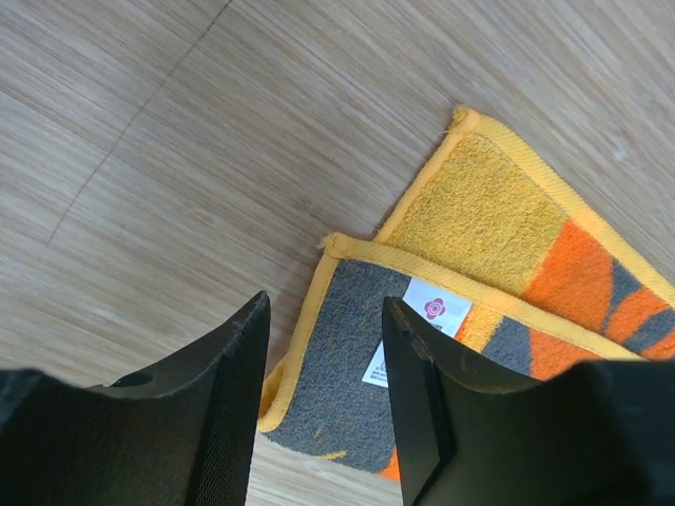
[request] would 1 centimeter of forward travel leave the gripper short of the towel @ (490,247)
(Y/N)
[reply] Y
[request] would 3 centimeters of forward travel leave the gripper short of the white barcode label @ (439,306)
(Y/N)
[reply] N
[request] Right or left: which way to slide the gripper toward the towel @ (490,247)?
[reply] right
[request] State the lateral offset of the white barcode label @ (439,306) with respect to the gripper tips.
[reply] right: 4.5 centimeters
